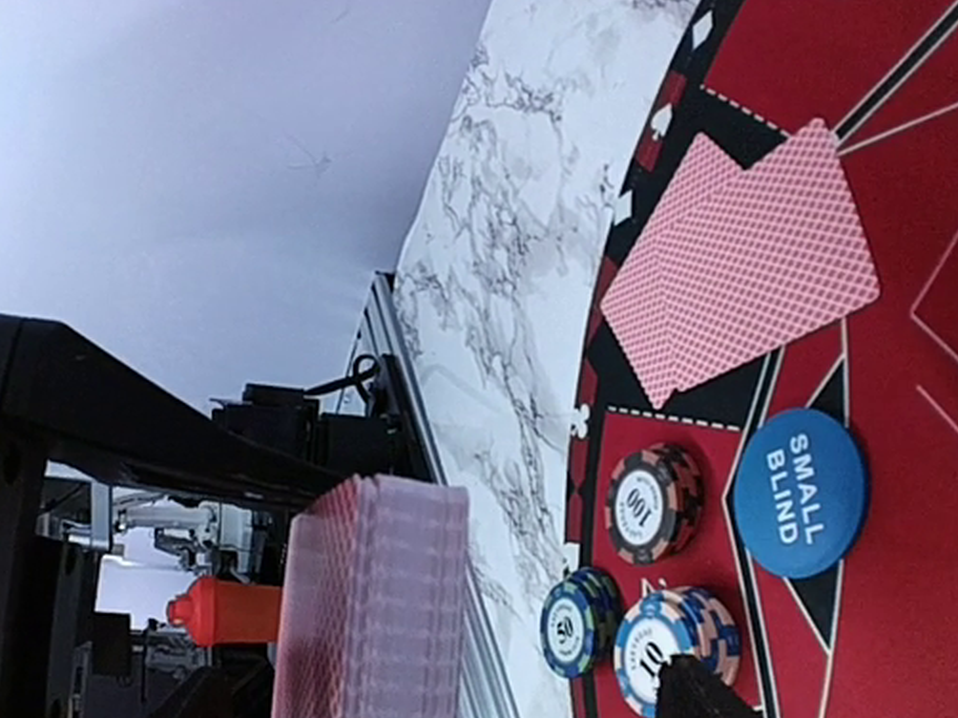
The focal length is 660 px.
(1) How far away is the blue SMALL BLIND marker from the hand's fingertips, in m? Return JSON.
Solution: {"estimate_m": 0.125}
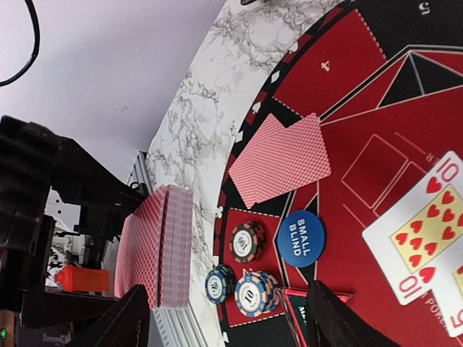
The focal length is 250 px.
(2) How far away is the blue SMALL BLIND marker from the hand's fingertips, in m? Return JSON.
Solution: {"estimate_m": 0.122}
